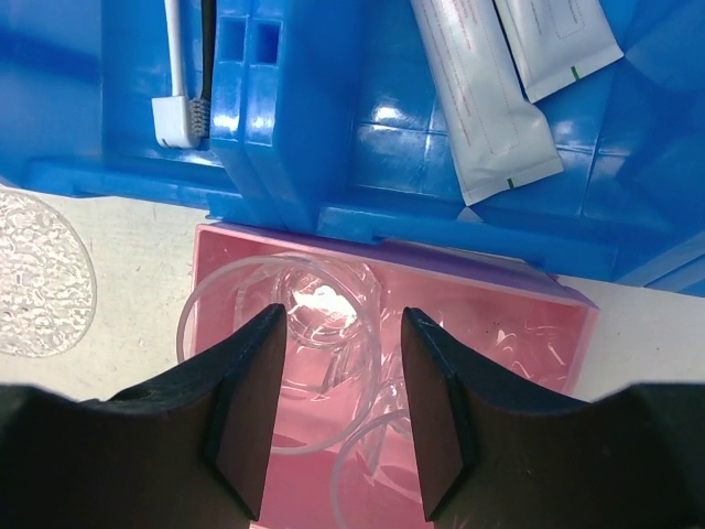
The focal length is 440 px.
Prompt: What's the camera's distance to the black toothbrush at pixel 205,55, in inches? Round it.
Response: 9 in

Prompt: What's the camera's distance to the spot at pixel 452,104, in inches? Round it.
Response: 8 in

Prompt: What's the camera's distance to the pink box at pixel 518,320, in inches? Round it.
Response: 9 in

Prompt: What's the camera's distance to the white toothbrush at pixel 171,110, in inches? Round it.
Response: 9 in

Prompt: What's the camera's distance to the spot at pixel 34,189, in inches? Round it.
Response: 8 in

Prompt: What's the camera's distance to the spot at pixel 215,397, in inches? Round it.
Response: 3 in

